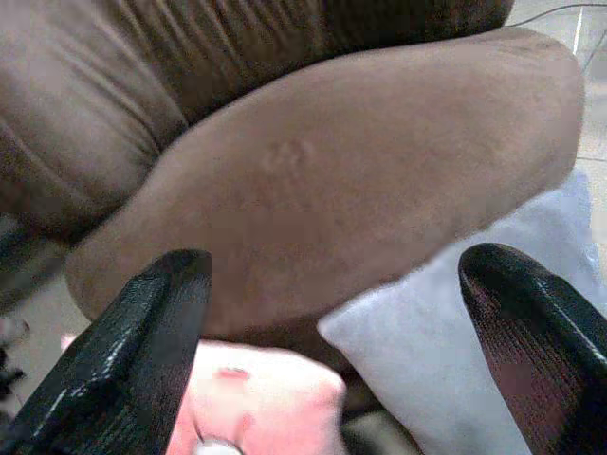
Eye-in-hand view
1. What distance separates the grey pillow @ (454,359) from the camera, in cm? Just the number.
29.6
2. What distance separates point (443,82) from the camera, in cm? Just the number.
46.4
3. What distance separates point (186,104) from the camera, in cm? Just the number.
68.9
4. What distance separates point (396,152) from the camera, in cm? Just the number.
39.2
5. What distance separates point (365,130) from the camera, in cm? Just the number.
42.4
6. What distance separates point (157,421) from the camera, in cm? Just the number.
6.9
